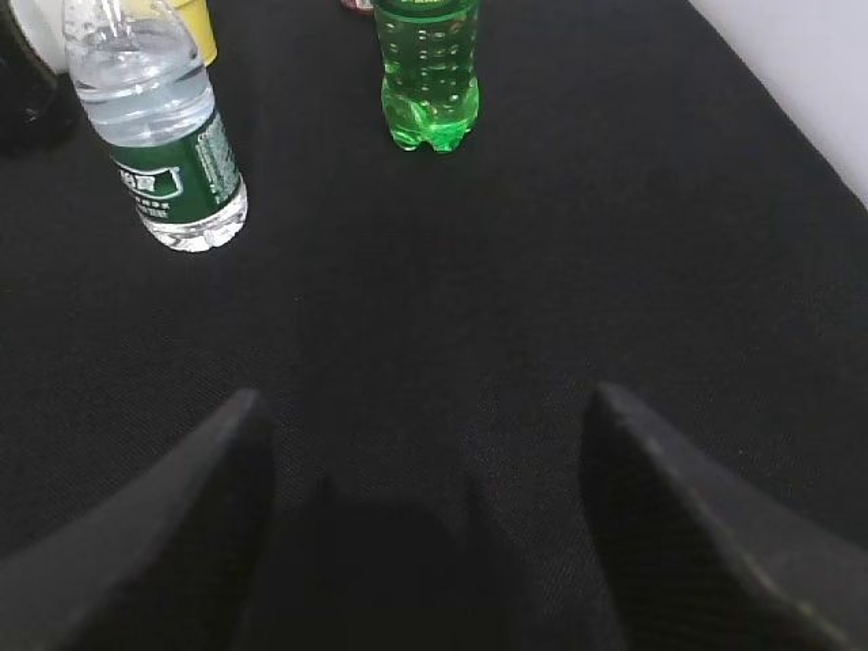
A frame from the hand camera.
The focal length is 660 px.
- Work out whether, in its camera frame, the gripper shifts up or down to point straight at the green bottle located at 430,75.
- Up
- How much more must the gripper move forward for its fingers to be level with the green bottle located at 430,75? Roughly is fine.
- 27 cm
